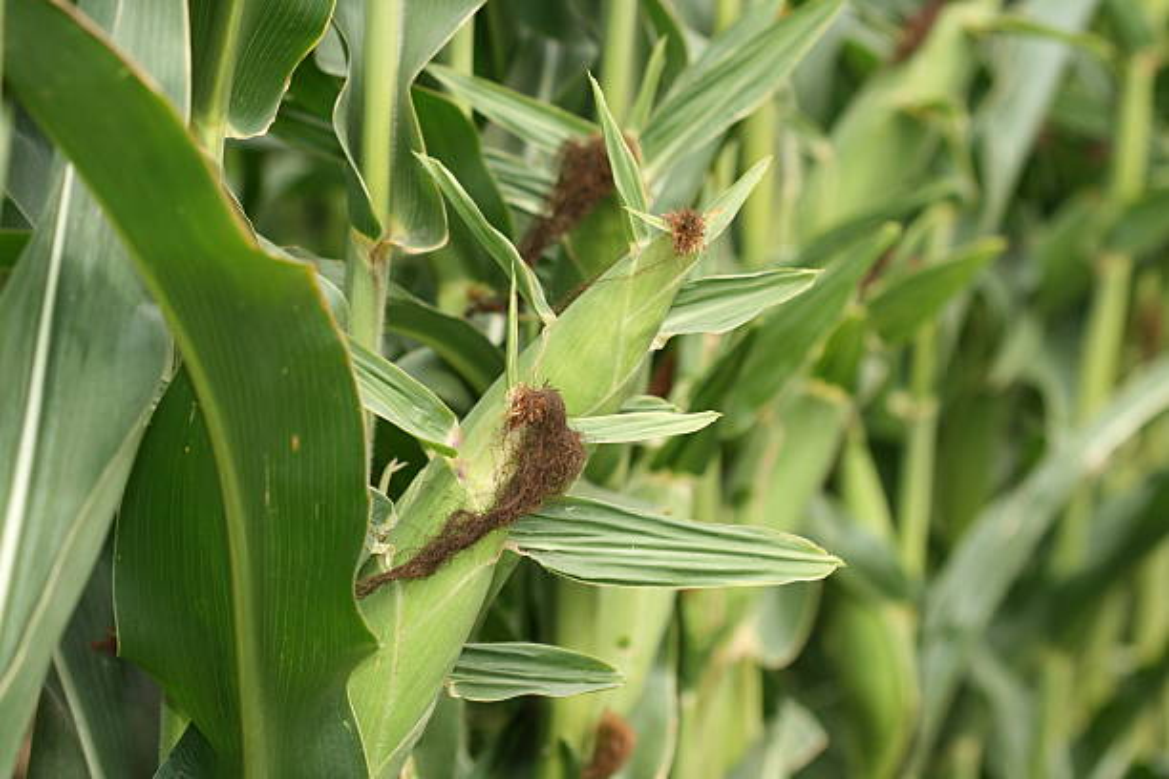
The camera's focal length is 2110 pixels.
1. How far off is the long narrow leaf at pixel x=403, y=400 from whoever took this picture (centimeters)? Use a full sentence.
The range from the camera to the long narrow leaf at pixel x=403, y=400 is 80.0 centimeters.
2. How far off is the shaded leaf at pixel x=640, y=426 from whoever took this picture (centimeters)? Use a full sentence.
The range from the camera to the shaded leaf at pixel x=640, y=426 is 81.2 centimeters.
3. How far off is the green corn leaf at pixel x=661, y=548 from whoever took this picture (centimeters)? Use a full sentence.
The range from the camera to the green corn leaf at pixel x=661, y=548 is 81.7 centimeters.
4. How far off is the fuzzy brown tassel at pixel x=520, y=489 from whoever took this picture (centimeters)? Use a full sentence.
The range from the camera to the fuzzy brown tassel at pixel x=520, y=489 is 80.9 centimeters.
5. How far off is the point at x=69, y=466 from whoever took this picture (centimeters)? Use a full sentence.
The range from the camera to the point at x=69, y=466 is 75.3 centimeters.
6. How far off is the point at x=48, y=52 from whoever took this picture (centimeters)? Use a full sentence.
The range from the camera to the point at x=48, y=52 is 68.1 centimeters.
